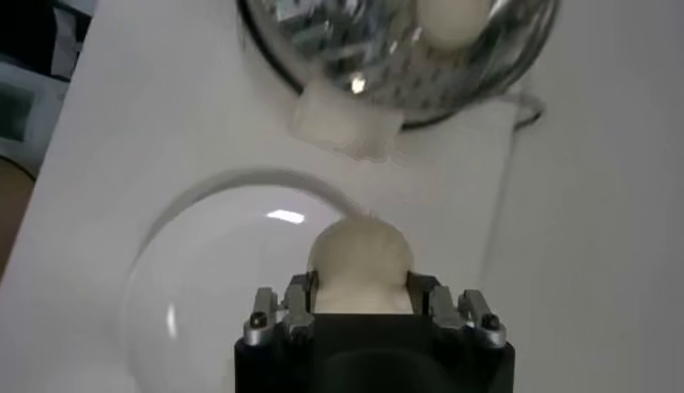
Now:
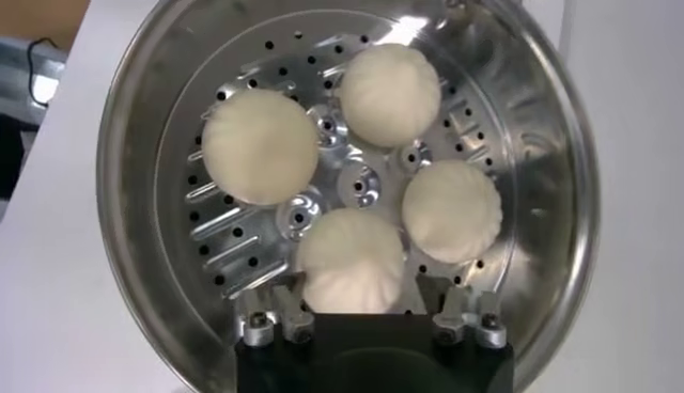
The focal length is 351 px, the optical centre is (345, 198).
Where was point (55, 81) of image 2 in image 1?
out of view
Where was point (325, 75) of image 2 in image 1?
out of view
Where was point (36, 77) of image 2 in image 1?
out of view
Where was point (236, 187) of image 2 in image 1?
out of view
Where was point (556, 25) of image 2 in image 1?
out of view
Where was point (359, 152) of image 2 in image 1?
out of view
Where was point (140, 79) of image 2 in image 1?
out of view
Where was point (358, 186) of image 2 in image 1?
out of view
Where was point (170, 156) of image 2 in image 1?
out of view
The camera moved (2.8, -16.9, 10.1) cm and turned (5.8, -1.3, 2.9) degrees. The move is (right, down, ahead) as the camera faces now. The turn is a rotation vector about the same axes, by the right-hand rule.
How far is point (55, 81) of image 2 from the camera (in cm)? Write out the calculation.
Same point in image 1: out of view, so can't triangulate
Estimated depth ≈ 83.3 cm
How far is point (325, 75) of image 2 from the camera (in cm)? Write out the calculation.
Same point in image 1: out of view, so can't triangulate
Estimated depth ≈ 27.2 cm
